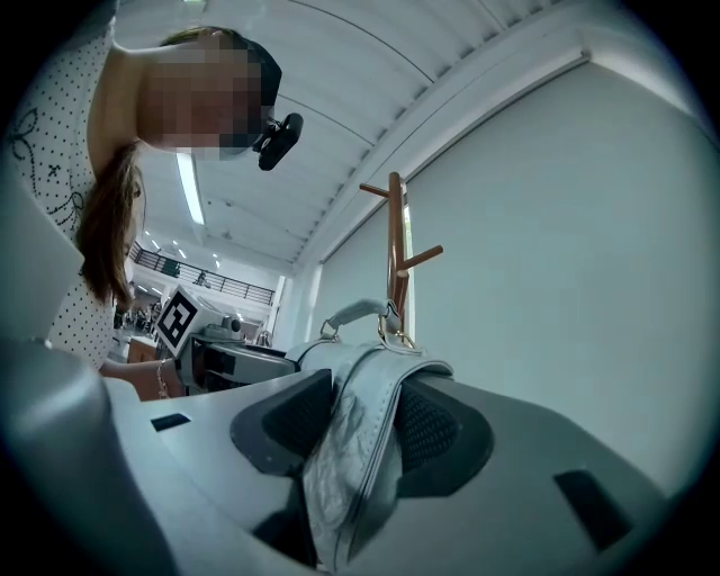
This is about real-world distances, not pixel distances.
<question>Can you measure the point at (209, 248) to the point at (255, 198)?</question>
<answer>~1.66 m</answer>
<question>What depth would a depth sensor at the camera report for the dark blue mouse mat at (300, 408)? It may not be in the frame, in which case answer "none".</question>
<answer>none</answer>
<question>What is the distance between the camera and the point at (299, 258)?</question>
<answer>~3.11 m</answer>
